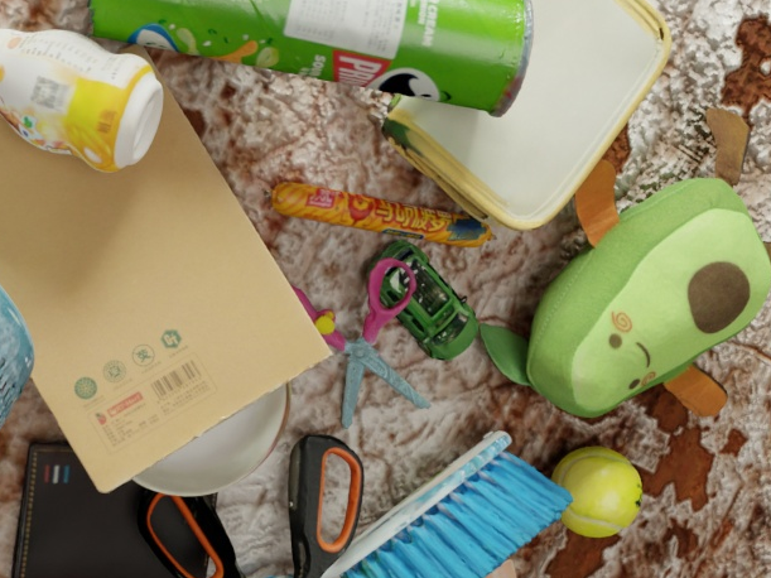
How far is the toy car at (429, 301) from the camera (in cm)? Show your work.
Edges: (381, 251), (465, 350)
Actual span ~ 8.4 cm
Span in pixels = sqrt((465 - 381)**2 + (350 - 251)**2) = 130 px
Focal length ~ 1160 px
Distance from the camera = focal length * actual span / span in pixels = 1160 * 8.4 / 130 = 75.0 cm
